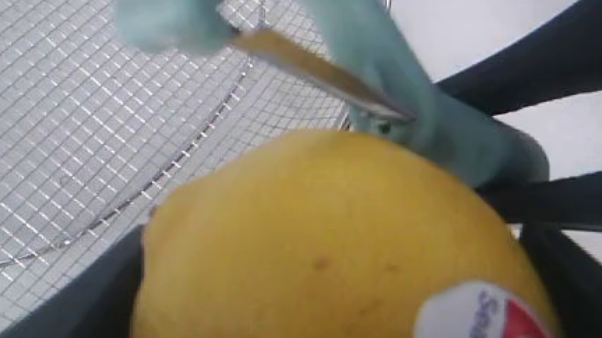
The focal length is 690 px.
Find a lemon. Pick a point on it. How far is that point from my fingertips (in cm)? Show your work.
Where the fingertips would meet: pixel (345, 272), depth ≈ 12.0 cm
Lemon: pixel (299, 270), depth ≈ 8.0 cm
Forward = object depth - fingertip depth = 8.0 - 12.0 = -4.0 cm
Right of the fingertips ≈ -0.6 cm
Down from the fingertips ≈ -1.1 cm
Distance = √(forward² + right² + down²) = √((-4.0)² + (-0.6)² + (-1.1)²) = 4.2 cm
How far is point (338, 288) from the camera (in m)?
0.08
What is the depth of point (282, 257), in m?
0.08
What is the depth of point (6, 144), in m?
0.29
